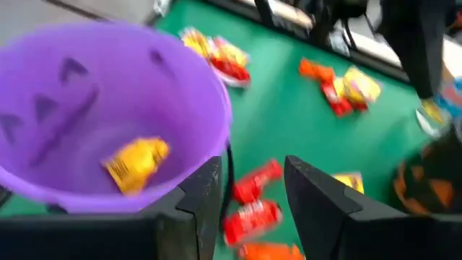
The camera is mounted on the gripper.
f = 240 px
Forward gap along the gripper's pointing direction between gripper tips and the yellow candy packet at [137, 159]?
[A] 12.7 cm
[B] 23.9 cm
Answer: A
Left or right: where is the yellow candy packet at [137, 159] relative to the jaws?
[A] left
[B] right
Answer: A
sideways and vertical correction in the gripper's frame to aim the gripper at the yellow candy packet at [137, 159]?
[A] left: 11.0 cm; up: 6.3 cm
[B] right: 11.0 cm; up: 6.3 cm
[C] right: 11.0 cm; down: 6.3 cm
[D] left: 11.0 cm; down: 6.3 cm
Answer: D
